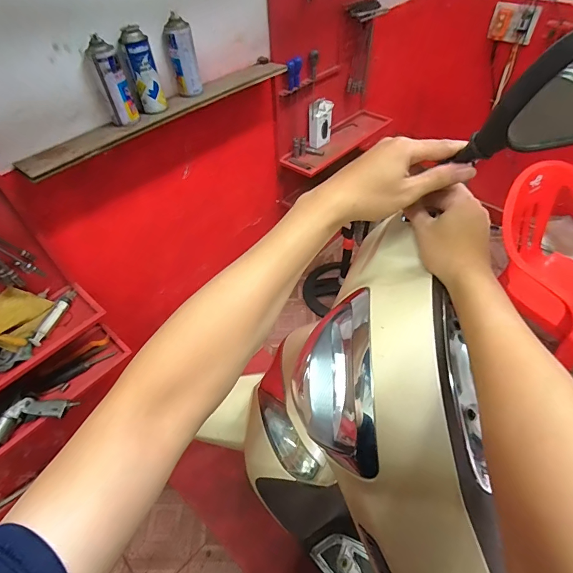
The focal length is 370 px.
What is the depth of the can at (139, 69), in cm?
89.6
